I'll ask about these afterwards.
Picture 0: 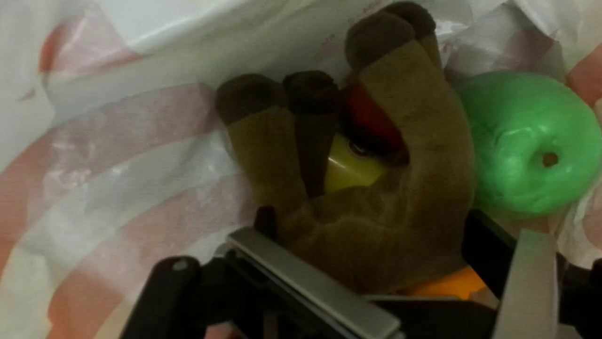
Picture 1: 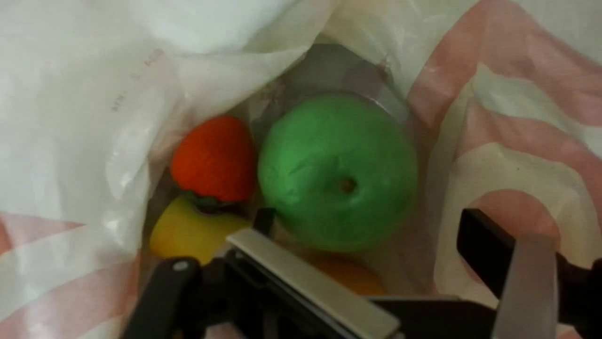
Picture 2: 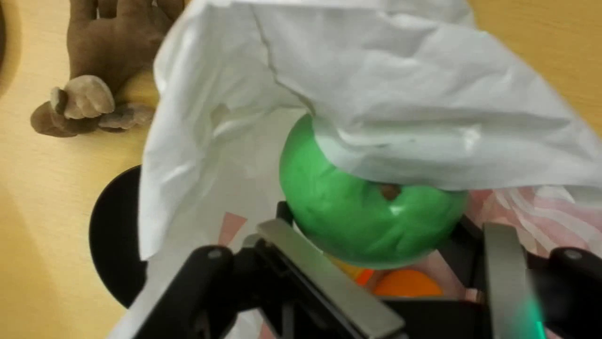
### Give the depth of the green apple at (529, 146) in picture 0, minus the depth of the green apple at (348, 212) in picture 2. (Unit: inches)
0.8 inches

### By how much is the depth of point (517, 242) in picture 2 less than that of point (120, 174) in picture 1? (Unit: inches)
2.4 inches

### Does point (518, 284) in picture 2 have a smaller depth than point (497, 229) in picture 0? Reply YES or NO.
YES

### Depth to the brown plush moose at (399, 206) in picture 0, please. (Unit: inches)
5.6 inches

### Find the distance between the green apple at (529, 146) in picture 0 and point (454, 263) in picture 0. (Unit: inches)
2.4 inches

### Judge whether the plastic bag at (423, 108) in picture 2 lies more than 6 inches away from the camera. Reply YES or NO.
NO

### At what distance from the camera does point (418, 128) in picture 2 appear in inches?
4.6 inches

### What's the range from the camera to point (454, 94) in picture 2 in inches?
4.3 inches

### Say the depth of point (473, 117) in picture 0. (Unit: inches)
6.3 inches

